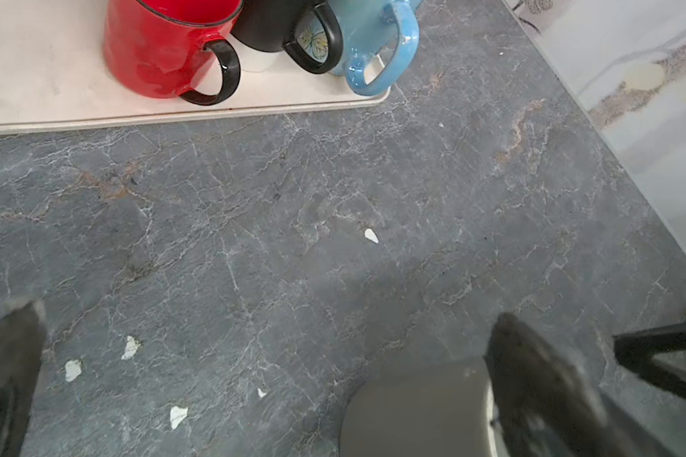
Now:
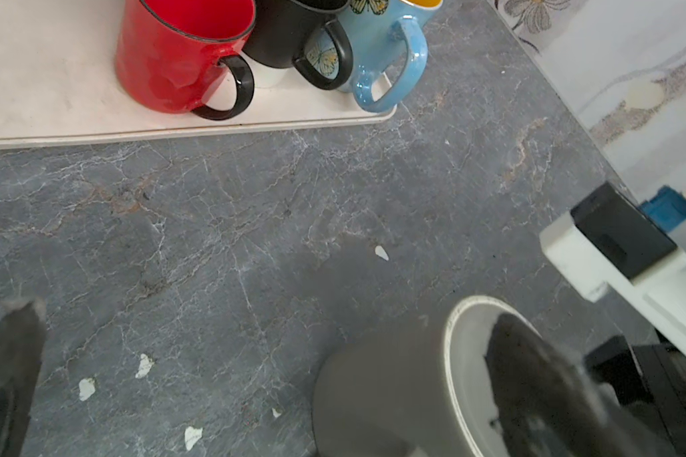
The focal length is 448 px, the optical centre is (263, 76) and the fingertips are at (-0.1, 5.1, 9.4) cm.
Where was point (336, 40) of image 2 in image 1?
[326, 23]
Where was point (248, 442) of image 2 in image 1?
[233, 421]
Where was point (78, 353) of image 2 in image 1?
[64, 336]
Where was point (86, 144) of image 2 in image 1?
[73, 130]
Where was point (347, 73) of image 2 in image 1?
[336, 57]
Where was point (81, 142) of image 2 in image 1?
[69, 128]
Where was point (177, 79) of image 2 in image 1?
[164, 64]
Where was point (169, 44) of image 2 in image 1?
[155, 29]
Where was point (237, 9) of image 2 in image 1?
out of view
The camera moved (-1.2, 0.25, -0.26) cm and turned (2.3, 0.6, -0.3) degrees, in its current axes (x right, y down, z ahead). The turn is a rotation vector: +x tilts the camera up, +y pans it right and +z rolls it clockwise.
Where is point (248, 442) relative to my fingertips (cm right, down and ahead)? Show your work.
Match in image 1: (233, 421)
Lens distortion: small
With the camera's turn undone = (233, 421) rotated by (-2.3, -0.6, 0.3) degrees = (225, 451)
Shift in x = 225 - 248 = -23 px
Pixels from centre = 225 - 263 = -38 px
Depth = (focal length * move right - pixels from centre * move ahead) / shift = (448 * (-1.2) - (-38) * (-0.26)) / (-23) = (-537.6 - 9.88) / (-23) = -547.48 / (-23) = 23.8 cm
Right of the camera: about -0.8 cm
Down from the camera: about 18.2 cm
From the fingertips = (right, down, depth) - fingertips = (-0.8, 18.2, 23.8) - (-0.1, 5.1, 9.4) = (-0.7, 13.1, 14.4) cm
If I closed now, would that point be between the fingertips? no
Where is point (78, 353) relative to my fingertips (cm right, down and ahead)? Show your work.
Match in image 1: (64, 336)
Lens distortion: small
With the camera's turn undone = (64, 336) rotated by (-2.3, -0.6, 0.3) degrees = (52, 361)
Shift in x = 52 - 78 = -26 px
Pixels from centre = 52 - 263 = -211 px
Depth = (focal length * move right - pixels from centre * move ahead) / shift = (448 * (-1.2) - (-211) * (-0.26)) / (-26) = (-537.6 - 54.86) / (-26) = -592.46 / (-26) = 22.8 cm
Right of the camera: about -9.5 cm
Down from the camera: about 13.2 cm
From the fingertips = (right, down, depth) - fingertips = (-9.5, 13.2, 22.8) - (-0.1, 5.1, 9.4) = (-9.4, 8.1, 13.4) cm
If I closed now, would that point be between the fingertips? no
